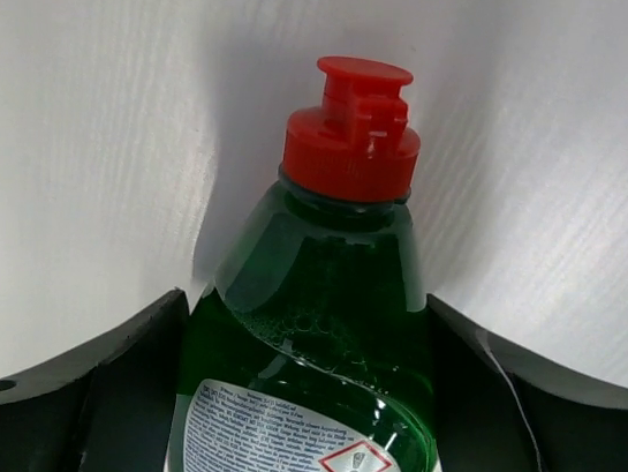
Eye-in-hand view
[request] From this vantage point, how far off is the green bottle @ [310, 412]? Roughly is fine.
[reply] about 4 inches
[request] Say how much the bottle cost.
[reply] Can't tell from the photo.
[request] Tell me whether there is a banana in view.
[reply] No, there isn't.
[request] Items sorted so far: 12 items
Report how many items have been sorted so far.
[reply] 12 items
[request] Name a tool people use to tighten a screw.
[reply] A screwdriver.
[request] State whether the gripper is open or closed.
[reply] Open, around the bottle.
